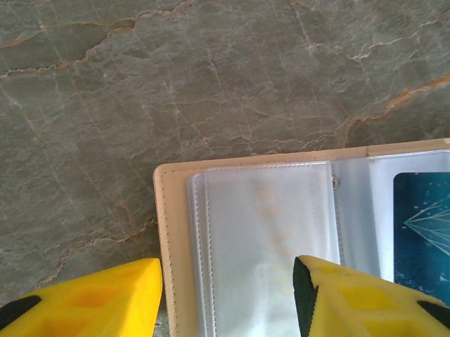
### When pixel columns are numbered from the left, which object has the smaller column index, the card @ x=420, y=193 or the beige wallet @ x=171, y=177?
the beige wallet

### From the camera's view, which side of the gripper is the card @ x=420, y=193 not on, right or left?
left

